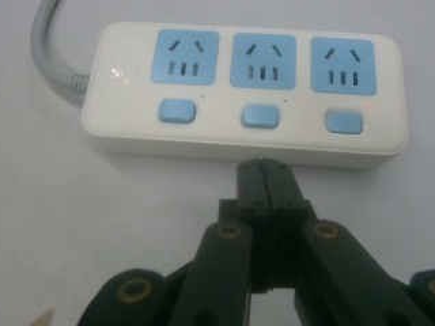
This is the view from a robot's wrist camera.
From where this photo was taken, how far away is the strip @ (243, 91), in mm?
150 mm.
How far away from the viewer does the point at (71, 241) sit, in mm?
167 mm.
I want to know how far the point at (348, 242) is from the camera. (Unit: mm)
67 mm.
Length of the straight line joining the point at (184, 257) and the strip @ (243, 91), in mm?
93 mm.
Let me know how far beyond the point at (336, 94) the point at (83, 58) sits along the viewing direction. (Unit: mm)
51 mm.
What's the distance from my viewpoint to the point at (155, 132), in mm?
148 mm.
